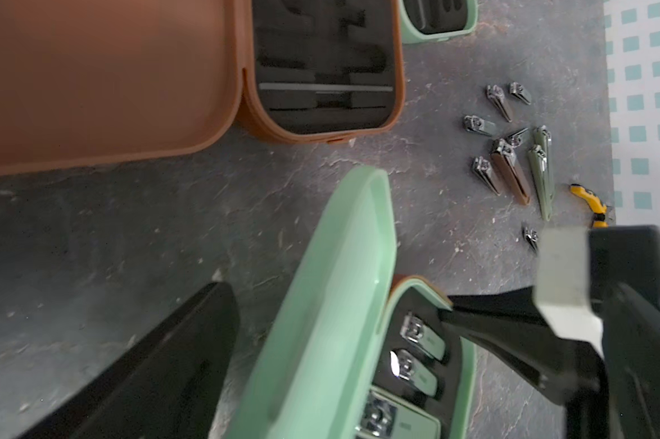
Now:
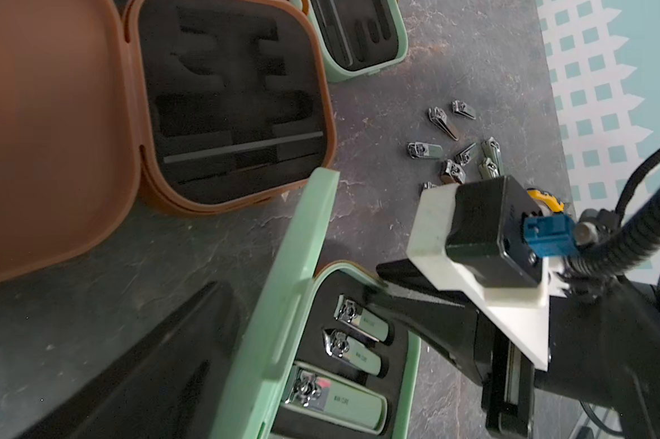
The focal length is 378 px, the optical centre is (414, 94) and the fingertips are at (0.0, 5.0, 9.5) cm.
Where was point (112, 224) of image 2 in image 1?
[216, 133]
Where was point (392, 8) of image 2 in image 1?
out of view
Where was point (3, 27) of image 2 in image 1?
out of view
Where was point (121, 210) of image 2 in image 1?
[224, 123]
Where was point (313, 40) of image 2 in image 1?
out of view
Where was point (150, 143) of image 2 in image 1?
[251, 68]
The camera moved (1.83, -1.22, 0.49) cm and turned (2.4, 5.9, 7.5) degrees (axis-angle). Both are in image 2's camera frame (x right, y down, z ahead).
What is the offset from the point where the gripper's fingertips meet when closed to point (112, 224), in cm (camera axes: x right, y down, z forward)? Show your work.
In image 1: (216, 133)
Lens distortion: small
With the camera's turn undone = (216, 133) rotated by (-2.4, -5.9, -7.5) degrees = (170, 182)
Disparity in x = 170 − 112 = 58 px
Pixels from centre = 170 − 414 = -244 px
Depth = (focal length × move right − pixels from centre × move ahead) / disparity = (378 × 1.83 − (-244) × 0.49) / 58 = (691.74 − (-119.56)) / 58 = 811.3 / 58 = 14.0 cm
Right of the camera ≈ -11.2 cm
Down from the camera ≈ 4.5 cm
From the fingertips = (right, down, depth) − fingertips = (-11.2, 4.5, 14.0) − (0.0, 5.0, 9.5) = (-11.2, -0.5, 4.5) cm
Would closing now pinch that exact spot? no
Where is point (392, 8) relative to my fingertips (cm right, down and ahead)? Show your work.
In image 1: out of view, so can't triangulate
Depth by eye ≈ 33.2 cm
Right of the camera ≈ -2.0 cm
Down from the camera ≈ -7.1 cm
From the fingertips = (right, down, depth) − fingertips = (-2.0, -7.1, 33.2) − (0.0, 5.0, 9.5) = (-2.0, -12.1, 23.7) cm
Would closing now pinch that exact spot? no
